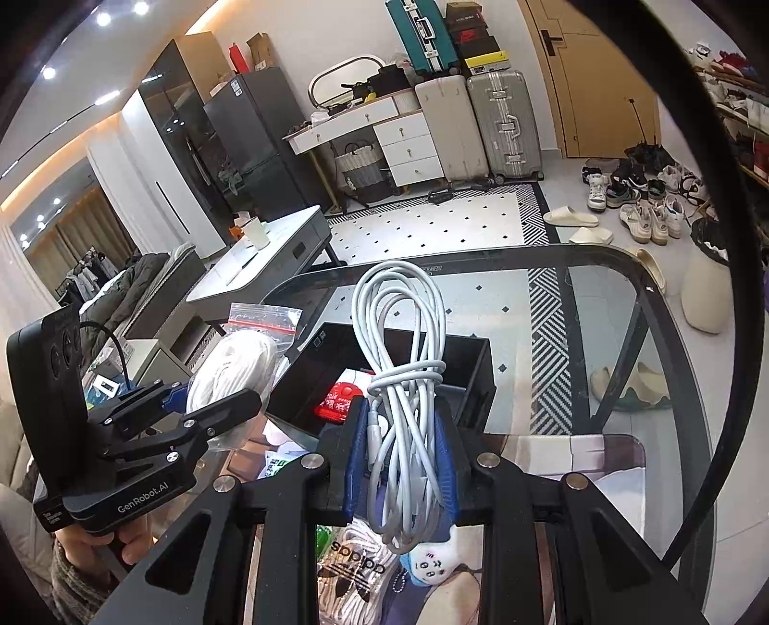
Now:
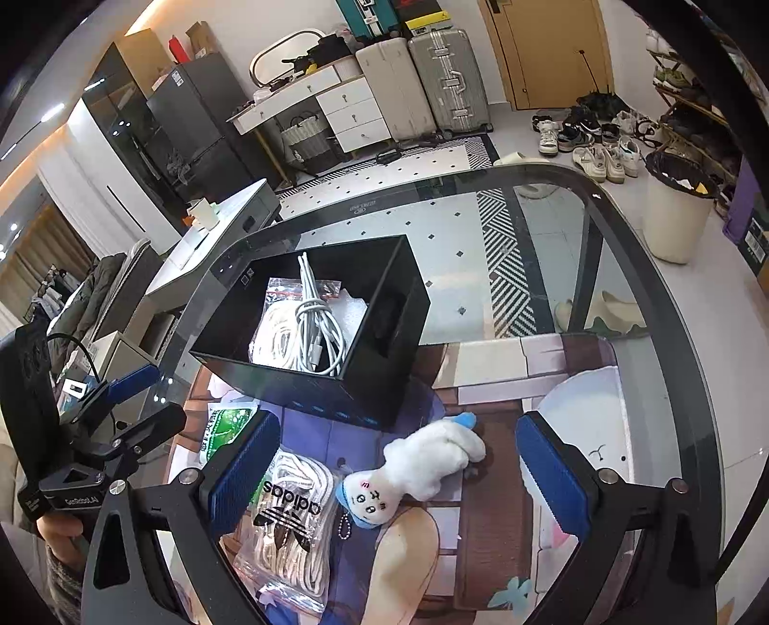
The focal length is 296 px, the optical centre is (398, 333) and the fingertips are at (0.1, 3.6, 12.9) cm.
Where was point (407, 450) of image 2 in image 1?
[472, 534]
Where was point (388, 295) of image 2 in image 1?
[472, 395]
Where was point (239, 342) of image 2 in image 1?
[307, 402]
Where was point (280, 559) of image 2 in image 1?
[337, 605]
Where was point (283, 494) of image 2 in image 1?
[350, 554]
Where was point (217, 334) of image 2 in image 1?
[288, 395]
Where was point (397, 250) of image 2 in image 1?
[481, 355]
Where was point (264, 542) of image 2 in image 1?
[325, 589]
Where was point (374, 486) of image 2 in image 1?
[438, 557]
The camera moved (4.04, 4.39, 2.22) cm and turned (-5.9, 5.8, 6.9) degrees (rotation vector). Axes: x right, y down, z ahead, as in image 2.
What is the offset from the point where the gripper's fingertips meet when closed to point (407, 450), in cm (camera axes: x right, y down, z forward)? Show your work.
In image 1: (472, 534)
Lens distortion: too large to triangulate
Depth by eye: about 14.7 cm
Right of the camera: about 0.4 cm
Down from the camera: about 6.1 cm
From the fingertips = (right, down, depth) - fingertips = (0.4, 6.1, 14.7) - (0.1, 3.6, 12.9) = (0.3, 2.5, 1.8) cm
Between the fingers? no
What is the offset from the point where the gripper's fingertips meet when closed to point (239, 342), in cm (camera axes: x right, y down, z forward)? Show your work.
In image 1: (307, 402)
Lens distortion: too large to triangulate
Depth by eye: about 26.2 cm
Right of the camera: about -15.7 cm
Down from the camera: about 0.9 cm
From the fingertips = (right, down, depth) - fingertips = (-15.7, 0.9, 26.2) - (0.1, 3.6, 12.9) = (-15.8, -2.7, 13.3) cm
Between the fingers? no
